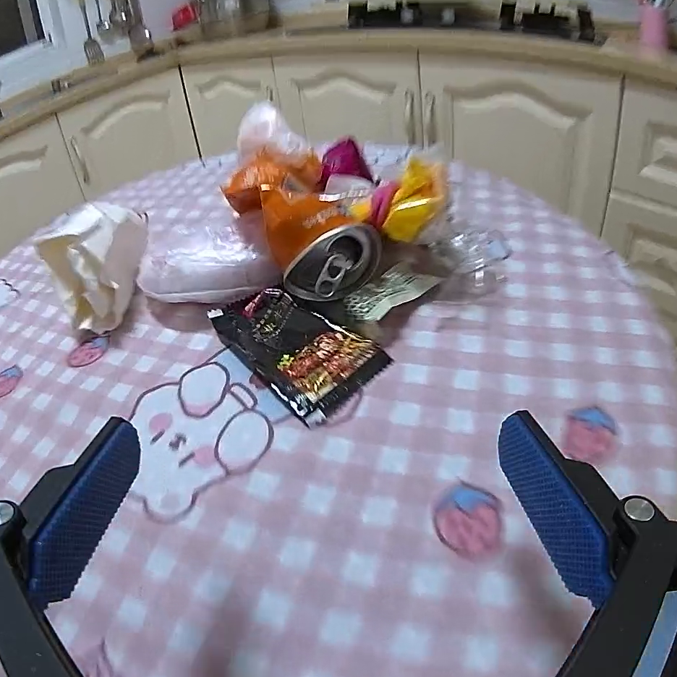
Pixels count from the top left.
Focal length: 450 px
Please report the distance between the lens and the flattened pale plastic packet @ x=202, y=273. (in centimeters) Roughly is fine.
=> 25 cm
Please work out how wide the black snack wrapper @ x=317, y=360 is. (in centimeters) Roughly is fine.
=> 4 cm
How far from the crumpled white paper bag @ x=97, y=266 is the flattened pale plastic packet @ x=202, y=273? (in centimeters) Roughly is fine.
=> 6 cm
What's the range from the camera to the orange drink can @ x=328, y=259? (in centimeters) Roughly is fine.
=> 23 cm
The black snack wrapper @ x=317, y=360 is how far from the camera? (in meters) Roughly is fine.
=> 0.21 m
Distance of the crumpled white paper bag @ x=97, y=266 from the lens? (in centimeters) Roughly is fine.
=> 24 cm
